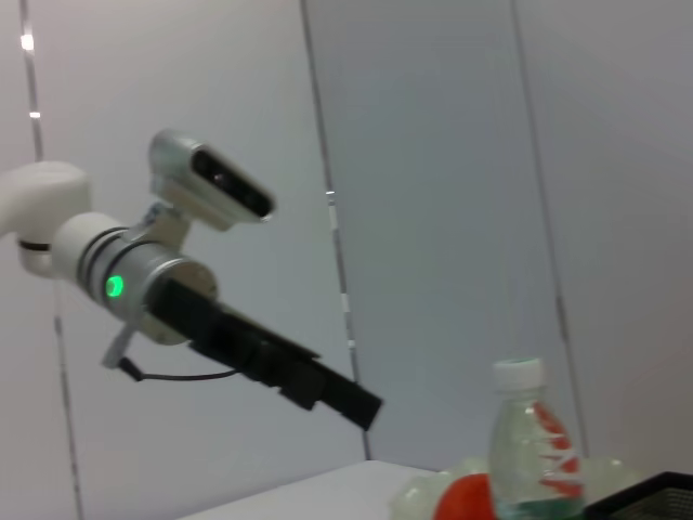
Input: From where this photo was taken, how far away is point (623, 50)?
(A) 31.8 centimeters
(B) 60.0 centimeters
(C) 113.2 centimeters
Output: B
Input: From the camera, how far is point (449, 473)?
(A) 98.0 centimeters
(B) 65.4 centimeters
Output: B
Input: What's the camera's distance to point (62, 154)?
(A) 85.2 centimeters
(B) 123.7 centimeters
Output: A
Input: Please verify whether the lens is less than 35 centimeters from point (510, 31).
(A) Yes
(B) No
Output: B
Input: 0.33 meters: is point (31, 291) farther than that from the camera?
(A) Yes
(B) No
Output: A
